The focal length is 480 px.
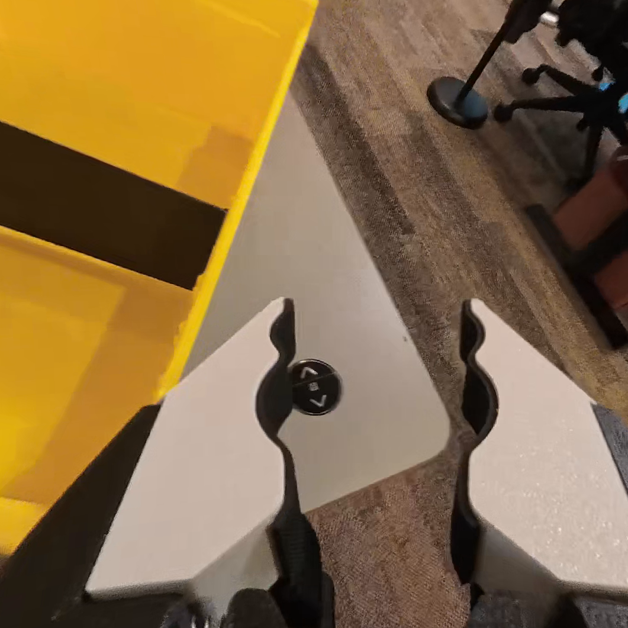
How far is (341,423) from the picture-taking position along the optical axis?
26.8 cm

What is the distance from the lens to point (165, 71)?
0.339 m

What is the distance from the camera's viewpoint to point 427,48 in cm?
192.3

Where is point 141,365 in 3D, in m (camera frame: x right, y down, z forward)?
(-0.086, 0.028, 0.258)

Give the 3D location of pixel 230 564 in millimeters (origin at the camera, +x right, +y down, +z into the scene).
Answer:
(-11, 35, 66)

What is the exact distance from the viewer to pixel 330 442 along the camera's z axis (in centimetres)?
26.1

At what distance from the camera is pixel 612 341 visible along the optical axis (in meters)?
1.377

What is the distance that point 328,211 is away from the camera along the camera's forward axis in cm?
34.9

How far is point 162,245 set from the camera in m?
0.257

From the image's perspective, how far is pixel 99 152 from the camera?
0.319 metres

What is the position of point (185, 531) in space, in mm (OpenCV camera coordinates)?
(-18, 32, 70)

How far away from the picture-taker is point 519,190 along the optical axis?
163.0cm
